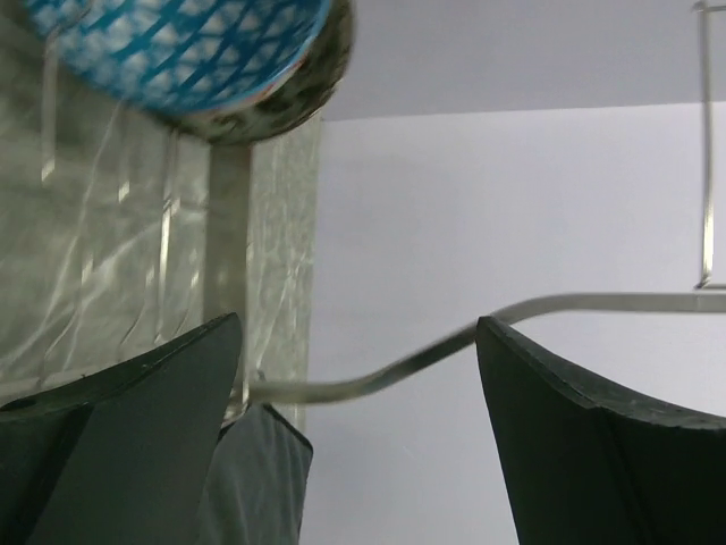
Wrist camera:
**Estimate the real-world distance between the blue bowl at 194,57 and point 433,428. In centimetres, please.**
Approx. 52.7 centimetres.

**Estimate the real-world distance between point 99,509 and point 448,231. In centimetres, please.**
Approx. 57.4 centimetres.

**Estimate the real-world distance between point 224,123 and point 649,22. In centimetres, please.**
Approx. 44.5 centimetres.

